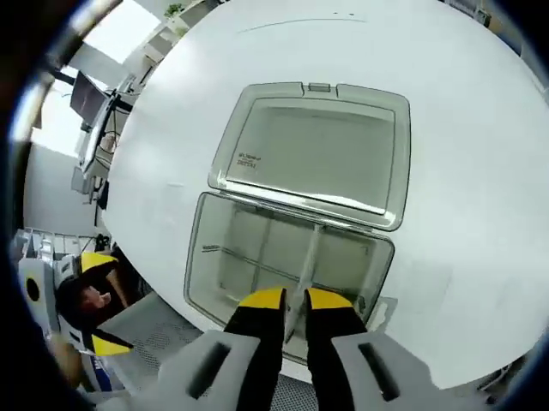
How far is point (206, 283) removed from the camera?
6.79 inches

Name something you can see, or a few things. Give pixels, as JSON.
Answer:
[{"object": "clear plastic box", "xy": [206, 258]}, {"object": "thin clear divider", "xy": [307, 258]}, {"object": "white desk", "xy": [463, 215]}]

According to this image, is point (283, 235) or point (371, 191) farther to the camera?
point (283, 235)

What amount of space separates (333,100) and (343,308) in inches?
6.43

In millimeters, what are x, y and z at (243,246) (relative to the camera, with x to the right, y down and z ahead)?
(-48, 40, 184)

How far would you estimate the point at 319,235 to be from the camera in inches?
6.37

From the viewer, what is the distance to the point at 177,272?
0.21m

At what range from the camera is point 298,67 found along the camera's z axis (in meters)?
0.19

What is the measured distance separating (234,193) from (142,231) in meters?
0.26

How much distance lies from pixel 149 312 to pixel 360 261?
0.33 m

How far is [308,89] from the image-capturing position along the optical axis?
0.14m

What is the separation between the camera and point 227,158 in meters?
0.16

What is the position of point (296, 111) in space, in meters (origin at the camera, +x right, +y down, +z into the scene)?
(0.007, -0.093, 0.155)

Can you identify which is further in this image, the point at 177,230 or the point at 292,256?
the point at 177,230

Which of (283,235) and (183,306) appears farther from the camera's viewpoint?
(183,306)

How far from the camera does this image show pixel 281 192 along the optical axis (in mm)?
147

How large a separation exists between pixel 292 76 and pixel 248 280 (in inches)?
10.09

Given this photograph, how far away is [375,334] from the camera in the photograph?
2.19 inches
